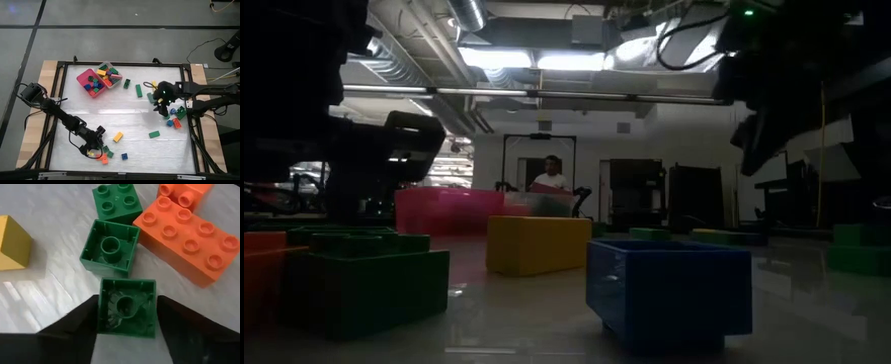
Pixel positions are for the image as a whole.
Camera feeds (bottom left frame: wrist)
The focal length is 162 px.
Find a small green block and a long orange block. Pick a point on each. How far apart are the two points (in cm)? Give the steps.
Small green block: pixel (126, 308), depth ≈ 9.7 cm
Long orange block: pixel (187, 236), depth ≈ 10.0 cm
Offset across the image ≈ 5.8 cm
Depth offset = 10.0 - 9.7 = 0.3 cm
Total distance = √(offset across the image² + depth offset²) = √(5.8² + 0.3²) = 5.8 cm
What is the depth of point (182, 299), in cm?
11.1
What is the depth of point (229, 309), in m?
0.105
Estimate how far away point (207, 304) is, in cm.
10.8
